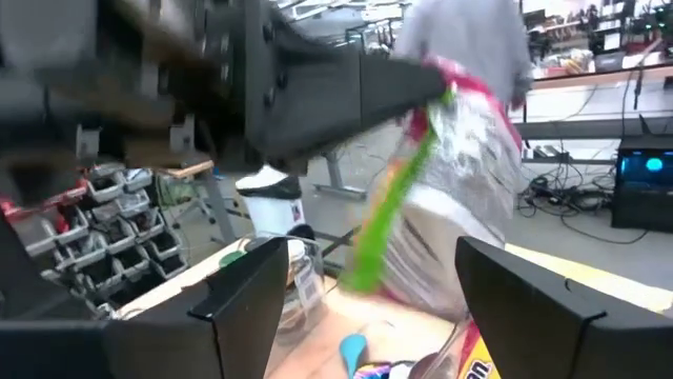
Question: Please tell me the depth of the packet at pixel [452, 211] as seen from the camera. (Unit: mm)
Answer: About 122 mm.

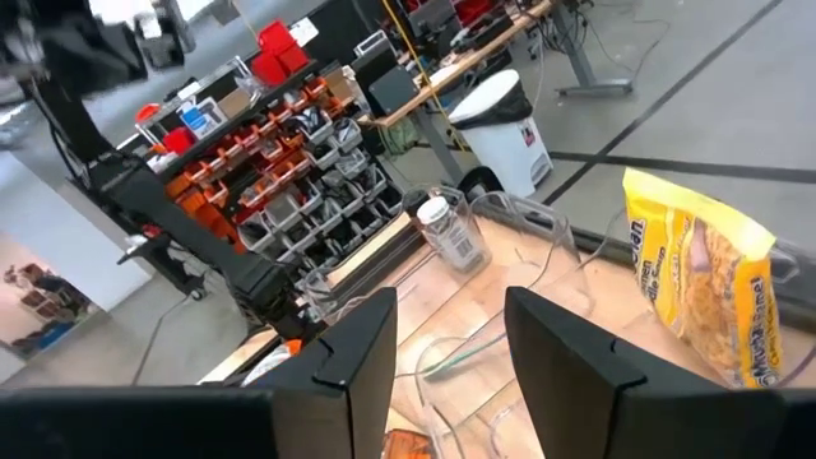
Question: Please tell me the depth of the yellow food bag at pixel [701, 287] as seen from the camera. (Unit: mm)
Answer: About 267 mm.

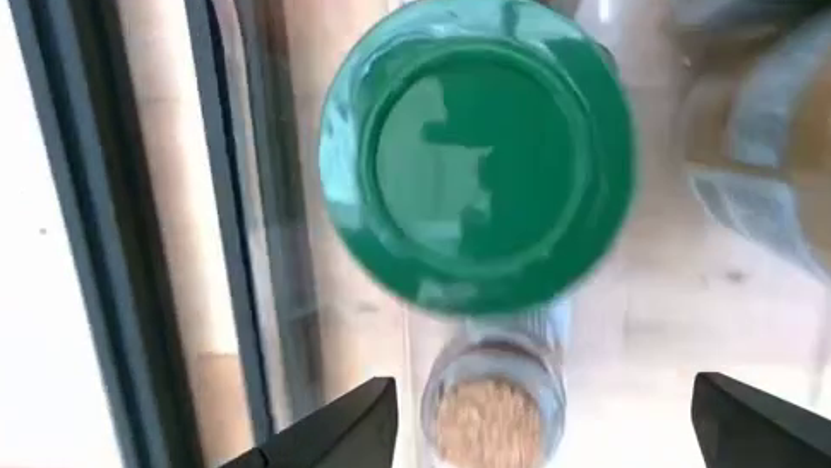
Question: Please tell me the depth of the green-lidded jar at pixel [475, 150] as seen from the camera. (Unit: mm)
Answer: About 71 mm.

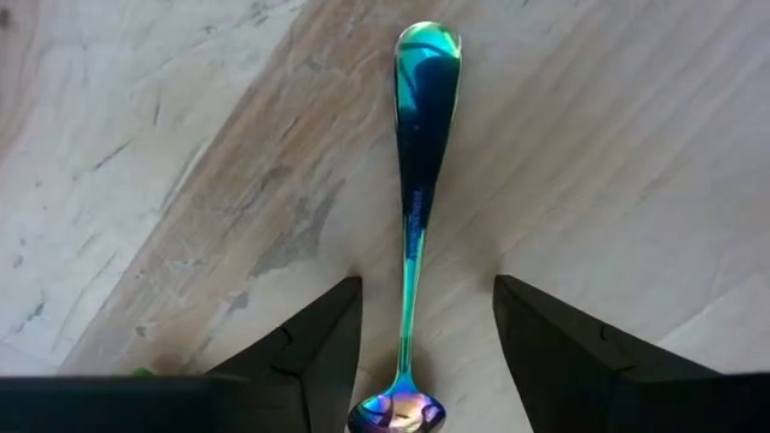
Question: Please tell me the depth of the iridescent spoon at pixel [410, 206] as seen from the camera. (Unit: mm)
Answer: About 97 mm.

